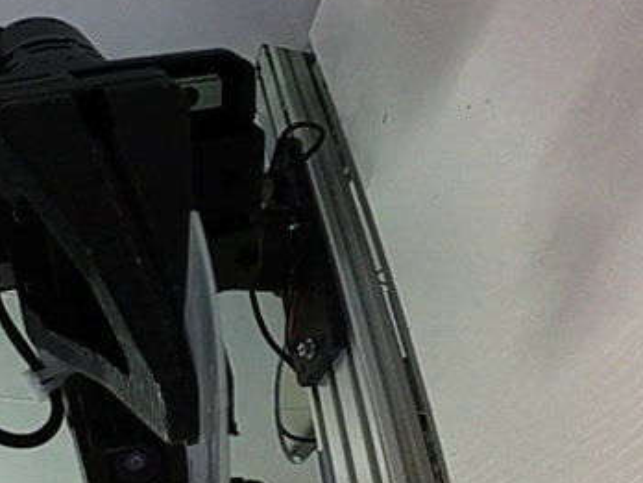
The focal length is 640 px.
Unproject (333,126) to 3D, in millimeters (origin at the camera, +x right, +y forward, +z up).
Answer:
(10, 479, 87)

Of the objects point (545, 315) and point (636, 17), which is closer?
point (636, 17)

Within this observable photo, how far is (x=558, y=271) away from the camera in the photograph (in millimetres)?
250

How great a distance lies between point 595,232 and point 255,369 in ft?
1.368

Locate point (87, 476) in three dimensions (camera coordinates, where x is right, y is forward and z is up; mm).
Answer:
(-72, 186, -77)

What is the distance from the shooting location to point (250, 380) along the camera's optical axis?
605 mm

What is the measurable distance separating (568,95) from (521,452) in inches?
5.88

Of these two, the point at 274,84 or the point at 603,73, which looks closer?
the point at 603,73

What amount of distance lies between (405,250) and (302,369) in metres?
0.129

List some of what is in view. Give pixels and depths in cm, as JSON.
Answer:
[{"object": "card", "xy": [207, 361], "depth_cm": 10.2}]

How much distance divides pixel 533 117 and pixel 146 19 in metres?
0.355

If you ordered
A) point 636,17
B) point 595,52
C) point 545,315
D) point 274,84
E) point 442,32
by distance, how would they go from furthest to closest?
point 274,84, point 442,32, point 545,315, point 595,52, point 636,17

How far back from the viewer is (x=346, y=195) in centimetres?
44.1

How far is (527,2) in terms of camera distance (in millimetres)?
269

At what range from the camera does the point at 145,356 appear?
0.098m

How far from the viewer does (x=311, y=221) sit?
456mm

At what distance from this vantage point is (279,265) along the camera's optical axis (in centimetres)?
46.0

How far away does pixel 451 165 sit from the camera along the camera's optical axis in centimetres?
32.8
